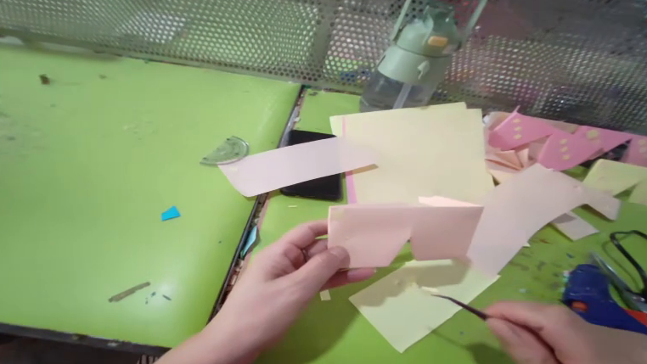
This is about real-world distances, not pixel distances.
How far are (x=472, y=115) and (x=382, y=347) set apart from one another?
45.2 centimetres

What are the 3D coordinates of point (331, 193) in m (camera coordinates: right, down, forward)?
(0.008, 0.020, 0.343)

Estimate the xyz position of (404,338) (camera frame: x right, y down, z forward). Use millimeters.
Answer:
(73, 184, 222)

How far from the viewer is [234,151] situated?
37.5 centimetres

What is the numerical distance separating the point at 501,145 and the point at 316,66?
0.36 meters

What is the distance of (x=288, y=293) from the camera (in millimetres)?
148

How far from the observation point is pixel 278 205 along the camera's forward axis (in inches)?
12.43

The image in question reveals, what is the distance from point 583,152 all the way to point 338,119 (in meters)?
0.37

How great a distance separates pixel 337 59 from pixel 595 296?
56.8 centimetres

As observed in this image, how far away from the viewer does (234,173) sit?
33.8 cm

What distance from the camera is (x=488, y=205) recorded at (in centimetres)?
38.6

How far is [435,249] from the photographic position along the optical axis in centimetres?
22.6

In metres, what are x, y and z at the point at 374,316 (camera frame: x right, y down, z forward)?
(0.048, 0.164, 0.231)

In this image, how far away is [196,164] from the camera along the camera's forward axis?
0.34m

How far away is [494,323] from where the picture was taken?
154 mm

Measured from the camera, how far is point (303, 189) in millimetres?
340
